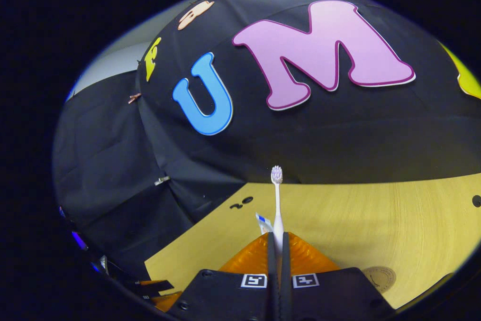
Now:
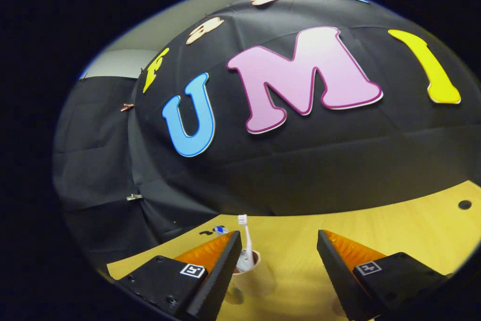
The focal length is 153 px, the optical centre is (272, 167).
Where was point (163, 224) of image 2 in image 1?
[193, 201]
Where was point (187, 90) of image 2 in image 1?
[194, 72]
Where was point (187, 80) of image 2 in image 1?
[191, 62]
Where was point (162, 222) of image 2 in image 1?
[192, 199]
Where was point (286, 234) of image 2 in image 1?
[315, 207]
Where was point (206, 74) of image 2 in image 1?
[210, 54]
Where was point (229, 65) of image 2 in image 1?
[234, 41]
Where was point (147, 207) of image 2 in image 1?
[175, 187]
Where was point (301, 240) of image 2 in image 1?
[328, 210]
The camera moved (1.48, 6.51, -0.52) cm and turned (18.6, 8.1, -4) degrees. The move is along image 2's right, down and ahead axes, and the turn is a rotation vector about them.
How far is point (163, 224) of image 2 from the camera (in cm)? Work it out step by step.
Match in image 1: (193, 201)
Lens distortion: too large to triangulate
Depth ≈ 70.9 cm
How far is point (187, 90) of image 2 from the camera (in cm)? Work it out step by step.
Match in image 1: (194, 72)
Lens distortion: too large to triangulate
Depth ≈ 45.2 cm
